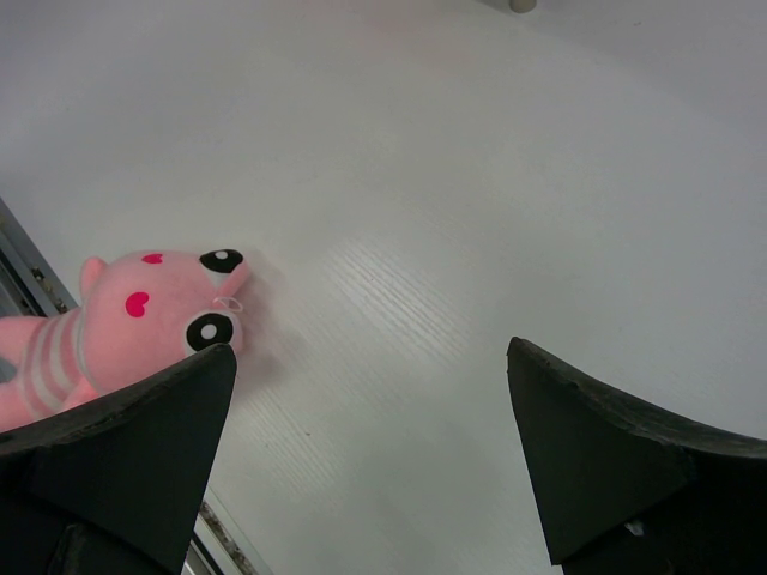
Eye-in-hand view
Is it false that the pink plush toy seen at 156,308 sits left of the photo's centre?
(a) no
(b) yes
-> (a) no
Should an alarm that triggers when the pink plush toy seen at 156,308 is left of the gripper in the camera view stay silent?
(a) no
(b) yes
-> (a) no
